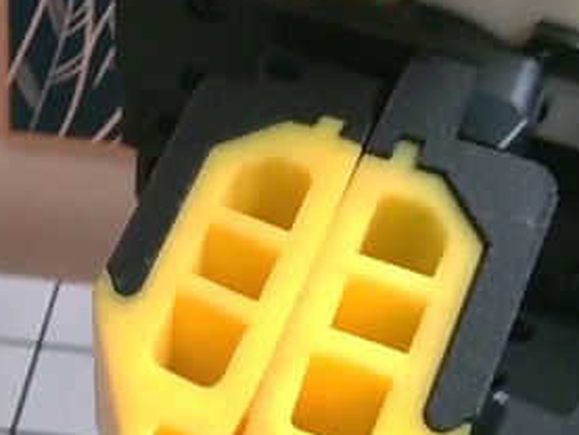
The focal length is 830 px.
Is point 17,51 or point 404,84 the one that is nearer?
point 404,84

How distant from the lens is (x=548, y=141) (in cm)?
14.3

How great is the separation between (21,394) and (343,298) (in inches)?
21.14

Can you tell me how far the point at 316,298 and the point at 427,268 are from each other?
0.02 meters

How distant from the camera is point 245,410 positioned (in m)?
0.10

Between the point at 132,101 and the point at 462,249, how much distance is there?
7.2cm

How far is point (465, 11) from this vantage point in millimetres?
141

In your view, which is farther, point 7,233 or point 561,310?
point 7,233

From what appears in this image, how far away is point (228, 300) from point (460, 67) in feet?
0.16

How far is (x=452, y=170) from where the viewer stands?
116mm

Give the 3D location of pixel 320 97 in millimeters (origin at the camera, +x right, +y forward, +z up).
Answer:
(4, 123, 17)

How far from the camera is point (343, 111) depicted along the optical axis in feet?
0.40

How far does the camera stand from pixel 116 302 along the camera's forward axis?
10.6cm

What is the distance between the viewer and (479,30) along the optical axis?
14.0 cm

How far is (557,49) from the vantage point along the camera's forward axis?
0.449ft

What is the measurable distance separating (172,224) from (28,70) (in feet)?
2.10

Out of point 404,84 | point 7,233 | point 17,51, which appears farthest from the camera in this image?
point 7,233

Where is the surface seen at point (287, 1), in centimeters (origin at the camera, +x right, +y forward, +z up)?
(-0.1, 13.4, 3.4)

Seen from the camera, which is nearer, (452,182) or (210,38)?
(452,182)

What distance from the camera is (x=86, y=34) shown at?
0.69 metres

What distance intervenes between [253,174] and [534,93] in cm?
4.2

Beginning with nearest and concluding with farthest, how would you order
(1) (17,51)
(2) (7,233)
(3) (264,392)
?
(3) (264,392) → (1) (17,51) → (2) (7,233)

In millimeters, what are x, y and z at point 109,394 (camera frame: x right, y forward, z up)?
(-23, 102, -22)
